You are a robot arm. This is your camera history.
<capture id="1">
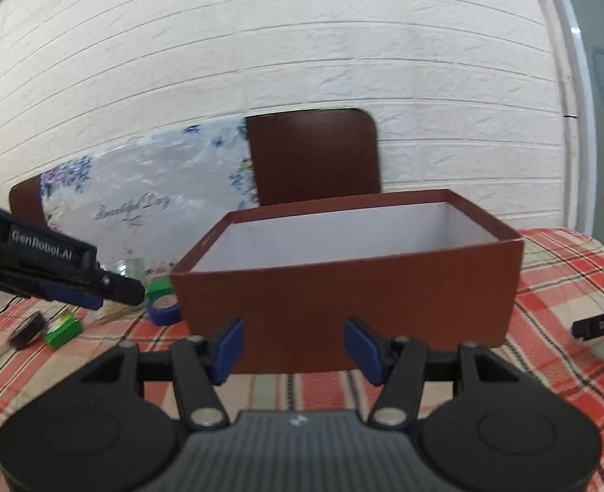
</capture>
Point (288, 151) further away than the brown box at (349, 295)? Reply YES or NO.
YES

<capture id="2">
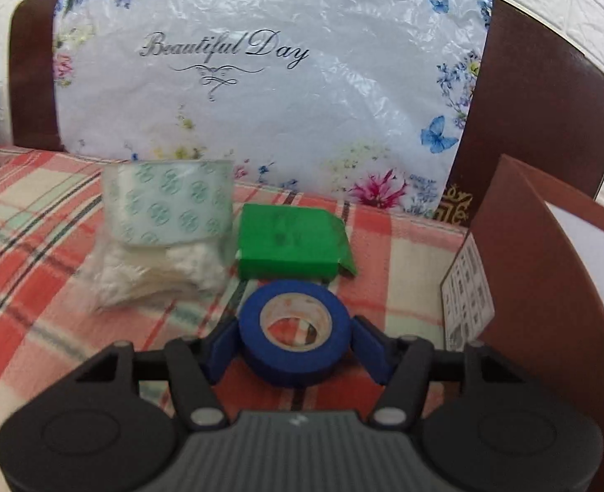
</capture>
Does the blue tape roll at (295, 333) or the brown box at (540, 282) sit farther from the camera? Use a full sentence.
Of the two, the blue tape roll at (295, 333) and the brown box at (540, 282), the farther is the blue tape roll.

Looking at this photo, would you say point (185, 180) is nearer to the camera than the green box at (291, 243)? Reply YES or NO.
YES

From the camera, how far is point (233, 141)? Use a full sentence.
In camera coordinates, point (233, 141) has a depth of 0.289m.

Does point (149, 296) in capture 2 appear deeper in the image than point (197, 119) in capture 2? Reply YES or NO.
NO

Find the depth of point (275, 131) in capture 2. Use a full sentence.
The camera sees point (275, 131) in capture 2 at a depth of 0.277m.

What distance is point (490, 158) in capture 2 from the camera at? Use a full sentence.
The image puts point (490, 158) in capture 2 at a depth of 0.253m.

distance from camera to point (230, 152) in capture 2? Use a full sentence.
Looking through the camera, point (230, 152) in capture 2 is about 0.296m away.

